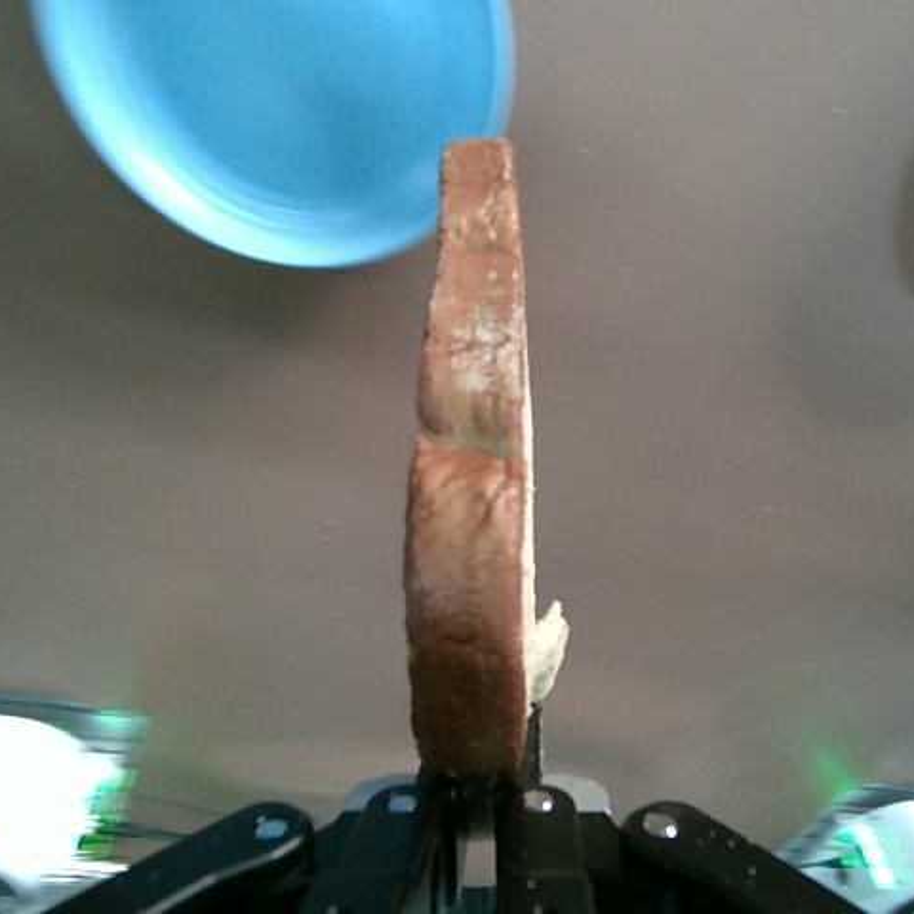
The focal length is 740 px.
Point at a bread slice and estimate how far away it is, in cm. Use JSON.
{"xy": [482, 661], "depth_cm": 10.7}
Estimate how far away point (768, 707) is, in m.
0.792
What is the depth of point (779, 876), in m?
0.097
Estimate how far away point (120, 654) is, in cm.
57.4
